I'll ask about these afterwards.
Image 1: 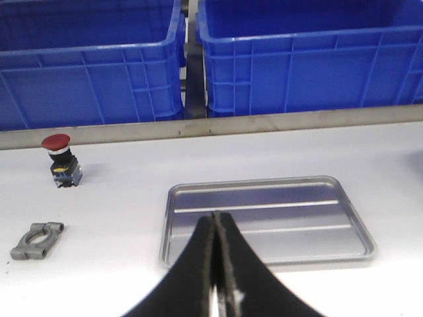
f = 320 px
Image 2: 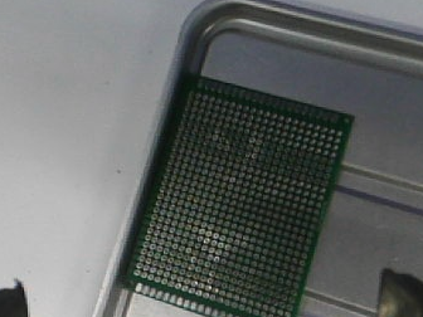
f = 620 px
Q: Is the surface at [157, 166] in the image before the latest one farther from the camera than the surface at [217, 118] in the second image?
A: yep
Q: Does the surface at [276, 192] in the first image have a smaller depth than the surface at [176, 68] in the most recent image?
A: nope
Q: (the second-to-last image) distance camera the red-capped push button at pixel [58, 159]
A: 472 millimeters
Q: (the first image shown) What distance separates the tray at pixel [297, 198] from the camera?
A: 440 millimeters
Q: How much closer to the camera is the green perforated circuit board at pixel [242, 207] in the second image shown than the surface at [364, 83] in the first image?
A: 349 millimeters
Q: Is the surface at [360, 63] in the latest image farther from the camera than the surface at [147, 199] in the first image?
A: nope
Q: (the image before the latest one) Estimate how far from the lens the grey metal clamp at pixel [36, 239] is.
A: 405 millimeters
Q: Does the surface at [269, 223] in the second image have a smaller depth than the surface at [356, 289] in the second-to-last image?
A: yep
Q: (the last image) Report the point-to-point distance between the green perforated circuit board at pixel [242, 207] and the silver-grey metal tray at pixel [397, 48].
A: 76 millimeters
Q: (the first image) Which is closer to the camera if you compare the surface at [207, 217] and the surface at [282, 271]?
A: the surface at [207, 217]
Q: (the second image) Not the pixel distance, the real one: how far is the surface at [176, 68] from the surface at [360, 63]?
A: 65 millimeters
